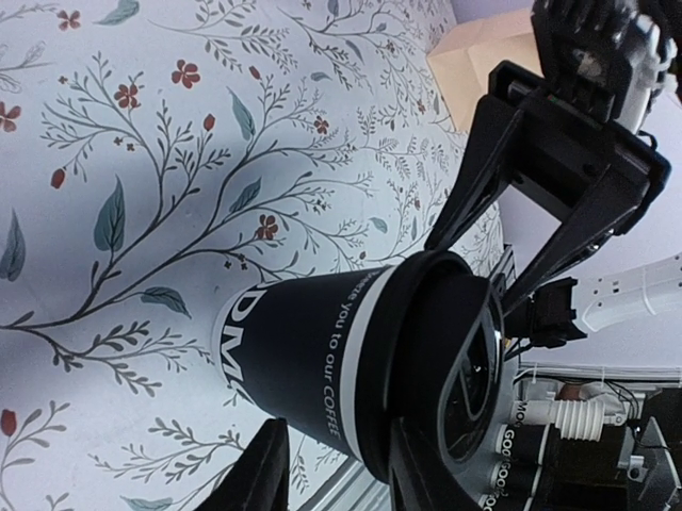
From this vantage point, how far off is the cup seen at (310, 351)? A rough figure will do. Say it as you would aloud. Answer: eleven centimetres
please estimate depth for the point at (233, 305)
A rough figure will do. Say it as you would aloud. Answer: seventeen centimetres
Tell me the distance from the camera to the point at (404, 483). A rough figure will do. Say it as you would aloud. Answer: seven centimetres
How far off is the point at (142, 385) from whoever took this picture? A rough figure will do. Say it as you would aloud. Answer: fourteen centimetres
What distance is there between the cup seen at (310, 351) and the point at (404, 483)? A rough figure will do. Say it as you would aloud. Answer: five centimetres
